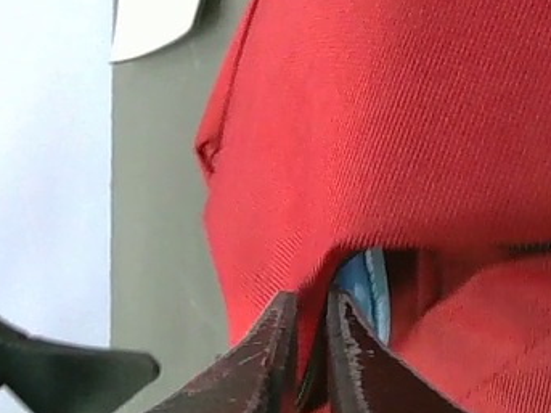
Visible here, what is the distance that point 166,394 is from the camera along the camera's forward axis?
61.6 centimetres

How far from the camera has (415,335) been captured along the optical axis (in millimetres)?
182

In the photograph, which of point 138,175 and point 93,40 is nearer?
point 138,175

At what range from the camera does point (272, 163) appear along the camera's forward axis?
21.9 cm

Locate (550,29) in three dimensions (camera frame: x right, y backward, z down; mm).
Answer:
(67, -148, -43)

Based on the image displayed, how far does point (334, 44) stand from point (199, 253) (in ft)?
1.280

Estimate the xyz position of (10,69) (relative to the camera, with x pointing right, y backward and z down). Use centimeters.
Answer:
(-30.3, -75.0, -15.7)

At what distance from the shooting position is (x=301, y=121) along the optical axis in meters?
0.202

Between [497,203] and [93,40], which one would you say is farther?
[93,40]

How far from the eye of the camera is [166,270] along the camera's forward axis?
2.028ft

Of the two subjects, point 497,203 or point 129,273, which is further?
point 129,273

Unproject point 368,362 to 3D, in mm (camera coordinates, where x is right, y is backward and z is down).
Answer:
(15, -98, 25)

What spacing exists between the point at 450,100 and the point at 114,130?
0.645 meters

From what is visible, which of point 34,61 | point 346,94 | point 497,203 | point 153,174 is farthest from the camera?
point 34,61

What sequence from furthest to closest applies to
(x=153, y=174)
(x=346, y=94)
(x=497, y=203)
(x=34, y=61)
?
1. (x=34, y=61)
2. (x=153, y=174)
3. (x=346, y=94)
4. (x=497, y=203)

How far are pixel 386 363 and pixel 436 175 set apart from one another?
2.80 inches

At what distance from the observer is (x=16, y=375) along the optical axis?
35.9 cm

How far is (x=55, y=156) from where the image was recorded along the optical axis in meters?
0.777

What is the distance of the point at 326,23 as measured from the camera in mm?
190

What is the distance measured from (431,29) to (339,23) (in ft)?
0.105

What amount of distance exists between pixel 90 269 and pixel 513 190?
716mm

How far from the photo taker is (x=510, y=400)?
0.166 m

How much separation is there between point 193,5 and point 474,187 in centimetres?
43.5
